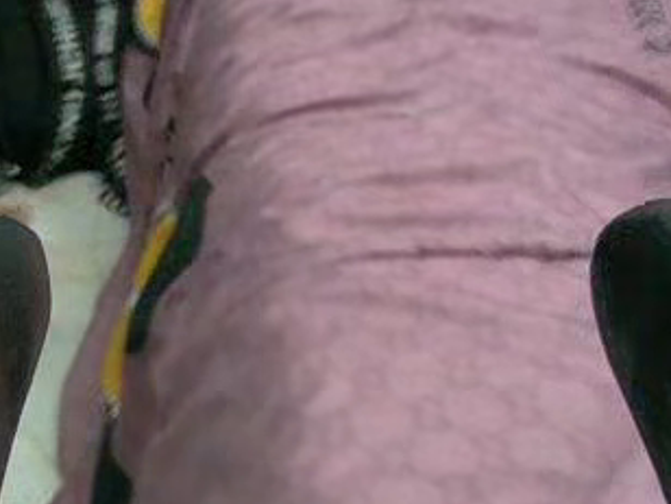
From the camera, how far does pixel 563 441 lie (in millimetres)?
296

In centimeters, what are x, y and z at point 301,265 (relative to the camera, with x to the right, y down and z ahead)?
(-1.5, 0.5, 38.7)

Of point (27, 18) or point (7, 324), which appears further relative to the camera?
point (27, 18)

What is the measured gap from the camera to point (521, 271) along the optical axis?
382 millimetres

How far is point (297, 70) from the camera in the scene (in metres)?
0.527

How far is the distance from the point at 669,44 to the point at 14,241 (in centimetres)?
58.1

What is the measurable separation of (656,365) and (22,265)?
67 millimetres

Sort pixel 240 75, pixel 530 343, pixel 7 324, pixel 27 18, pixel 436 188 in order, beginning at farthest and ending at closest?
pixel 27 18, pixel 240 75, pixel 436 188, pixel 530 343, pixel 7 324

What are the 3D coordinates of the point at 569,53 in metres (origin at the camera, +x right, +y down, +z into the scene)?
(0.147, -0.126, 0.565)

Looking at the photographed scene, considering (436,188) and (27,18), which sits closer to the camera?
(436,188)

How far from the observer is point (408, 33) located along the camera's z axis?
0.567m

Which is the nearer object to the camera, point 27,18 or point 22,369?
point 22,369

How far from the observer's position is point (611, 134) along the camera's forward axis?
19.30 inches

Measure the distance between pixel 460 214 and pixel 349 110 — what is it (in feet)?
0.365

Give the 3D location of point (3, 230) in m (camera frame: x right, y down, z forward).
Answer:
(-0.036, -0.002, 0.095)

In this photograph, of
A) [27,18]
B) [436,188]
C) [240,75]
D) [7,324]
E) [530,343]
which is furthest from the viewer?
[27,18]

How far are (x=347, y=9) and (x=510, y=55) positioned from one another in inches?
4.45

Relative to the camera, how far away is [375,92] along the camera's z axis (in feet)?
1.656

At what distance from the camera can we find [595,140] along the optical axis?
48.3 cm

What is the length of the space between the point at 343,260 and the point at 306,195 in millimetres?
57

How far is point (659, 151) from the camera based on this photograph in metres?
0.483

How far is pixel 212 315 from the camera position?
1.326 ft
